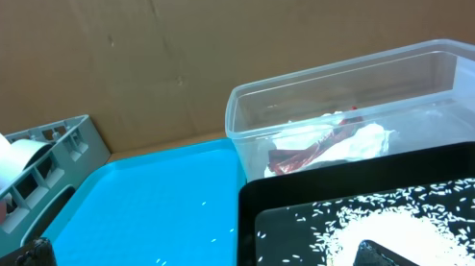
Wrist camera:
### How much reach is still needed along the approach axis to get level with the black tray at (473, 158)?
22.4 cm ahead.

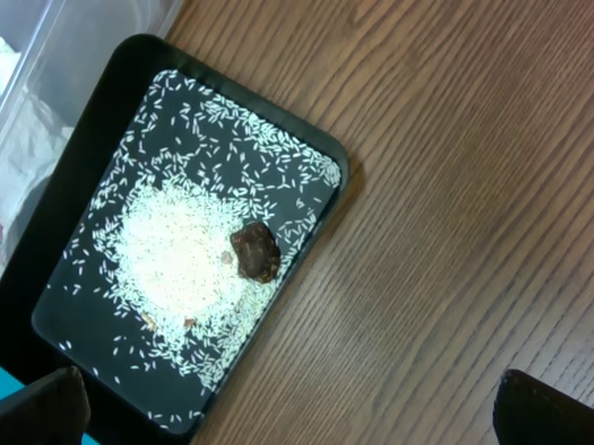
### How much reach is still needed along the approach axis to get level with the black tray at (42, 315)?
22.5 cm ahead.

